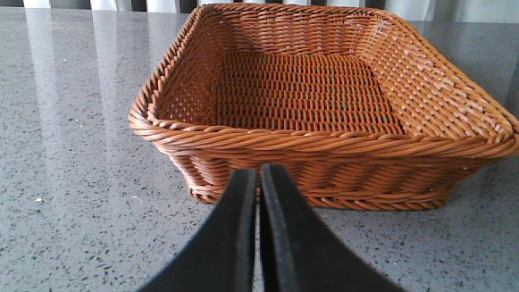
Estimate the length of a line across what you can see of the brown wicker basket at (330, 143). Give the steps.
Physical size ≈ 24.2 cm
Edge pixels: (137, 98), (513, 115)
Apparent size = √((513 - 137)² + (115 - 98)²) = 376 px
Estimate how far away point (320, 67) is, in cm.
51.6
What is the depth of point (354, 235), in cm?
27.4
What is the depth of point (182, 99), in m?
0.343
